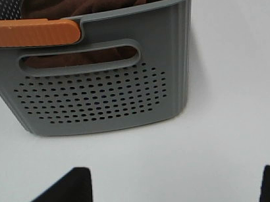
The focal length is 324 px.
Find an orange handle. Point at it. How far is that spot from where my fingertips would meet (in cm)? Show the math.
Where the fingertips would meet: pixel (174, 189), depth ≈ 12.1 cm
Orange handle: pixel (21, 31), depth ≈ 29.0 cm
Forward = object depth - fingertip depth = 29.0 - 12.1 = 16.9 cm
Right of the fingertips ≈ -13.5 cm
Down from the fingertips ≈ -9.6 cm
Distance = sqrt(forward^2 + right^2 + down^2) = sqrt(16.9^2 + (-13.5)^2 + (-9.6)^2) = 23.7 cm
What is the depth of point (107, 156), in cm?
42.2
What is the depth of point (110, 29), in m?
0.31
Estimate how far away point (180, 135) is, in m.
0.44
